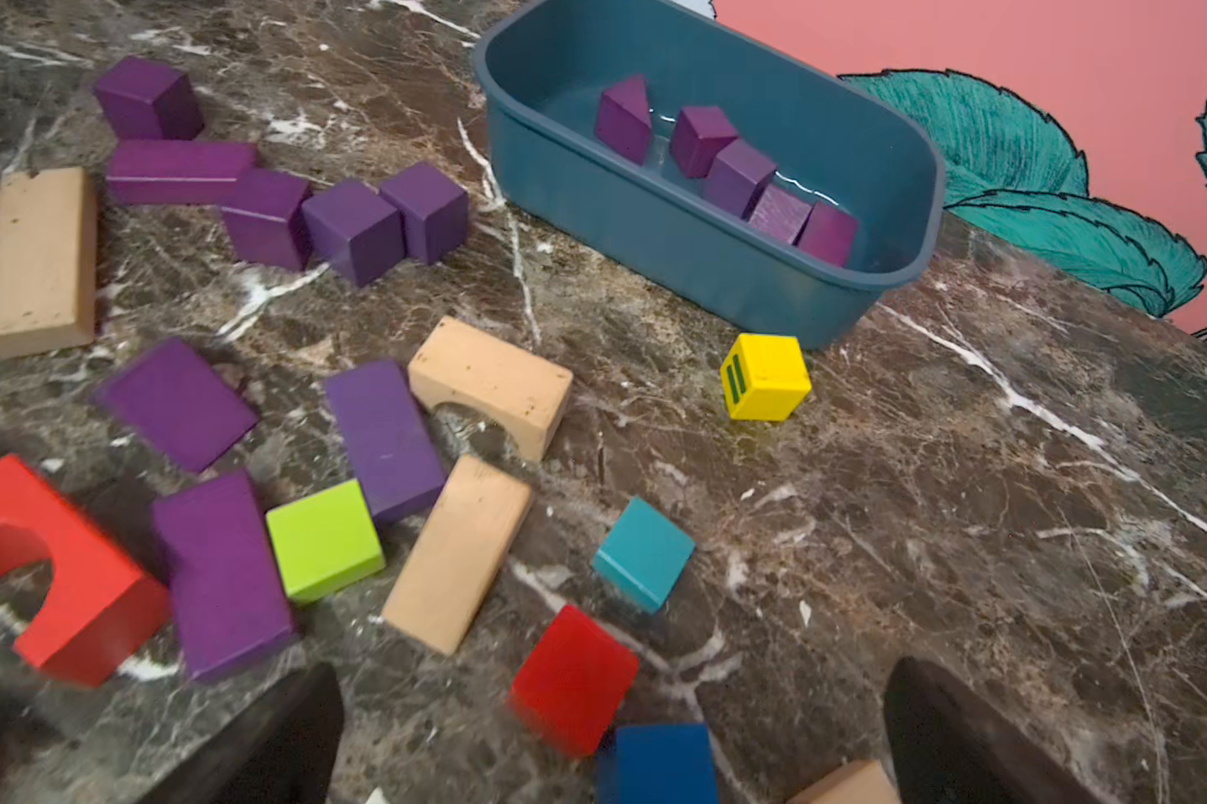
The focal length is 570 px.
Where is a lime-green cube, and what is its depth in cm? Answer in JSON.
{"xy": [322, 532], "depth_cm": 19.3}
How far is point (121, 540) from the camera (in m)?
0.19
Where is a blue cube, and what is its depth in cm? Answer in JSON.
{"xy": [641, 556], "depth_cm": 21.2}
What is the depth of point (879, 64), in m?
0.42
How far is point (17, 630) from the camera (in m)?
0.17
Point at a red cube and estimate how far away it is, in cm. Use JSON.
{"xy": [580, 671], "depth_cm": 17.2}
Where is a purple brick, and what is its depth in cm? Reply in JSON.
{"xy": [227, 598], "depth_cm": 17.6}
